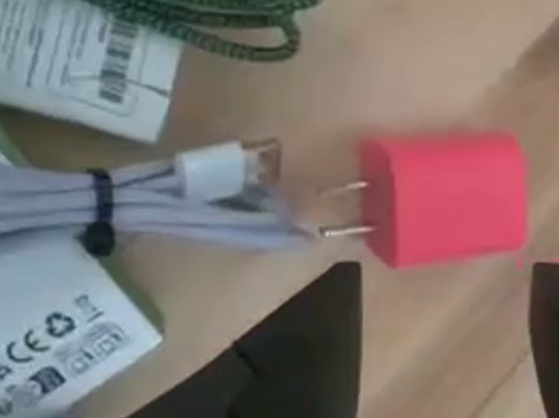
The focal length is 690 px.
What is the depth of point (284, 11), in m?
0.172
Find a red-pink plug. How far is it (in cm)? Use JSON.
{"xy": [440, 197], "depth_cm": 17.9}
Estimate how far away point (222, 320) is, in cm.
20.1
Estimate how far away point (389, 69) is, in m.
0.207
